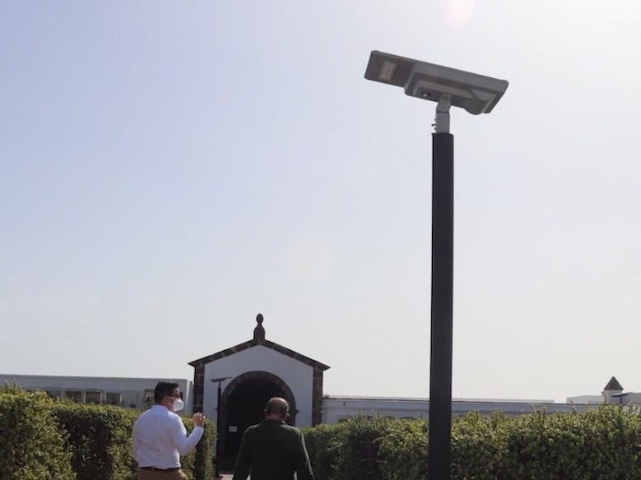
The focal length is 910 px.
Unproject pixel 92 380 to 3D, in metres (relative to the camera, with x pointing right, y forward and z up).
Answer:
(-7.81, 31.21, -4.81)

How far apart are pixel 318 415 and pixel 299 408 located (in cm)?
71

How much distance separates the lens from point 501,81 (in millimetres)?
6010

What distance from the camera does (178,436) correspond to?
764 centimetres

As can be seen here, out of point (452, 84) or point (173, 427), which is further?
point (173, 427)

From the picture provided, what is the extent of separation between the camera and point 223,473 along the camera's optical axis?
31.9m

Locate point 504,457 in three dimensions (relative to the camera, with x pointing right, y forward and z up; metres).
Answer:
(1.64, 8.04, -1.94)

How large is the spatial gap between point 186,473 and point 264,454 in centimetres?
1047

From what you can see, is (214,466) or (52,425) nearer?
(52,425)

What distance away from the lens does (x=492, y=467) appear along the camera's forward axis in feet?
26.1

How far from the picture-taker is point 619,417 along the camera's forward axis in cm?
849

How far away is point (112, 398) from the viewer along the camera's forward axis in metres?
31.2

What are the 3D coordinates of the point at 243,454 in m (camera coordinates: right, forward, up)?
(-0.63, 7.43, -1.76)

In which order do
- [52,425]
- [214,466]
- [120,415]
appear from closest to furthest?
[52,425]
[120,415]
[214,466]

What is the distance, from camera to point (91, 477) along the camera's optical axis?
38.6 feet

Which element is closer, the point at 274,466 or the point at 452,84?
the point at 452,84

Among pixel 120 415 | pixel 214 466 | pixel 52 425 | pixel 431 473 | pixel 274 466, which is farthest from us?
pixel 214 466

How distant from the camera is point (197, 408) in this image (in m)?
31.8

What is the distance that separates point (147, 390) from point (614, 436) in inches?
975

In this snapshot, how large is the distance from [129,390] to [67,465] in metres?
22.1

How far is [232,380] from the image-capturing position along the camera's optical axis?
32.4 m

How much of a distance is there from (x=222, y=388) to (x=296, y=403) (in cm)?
269

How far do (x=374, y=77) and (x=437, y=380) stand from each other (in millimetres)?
2051
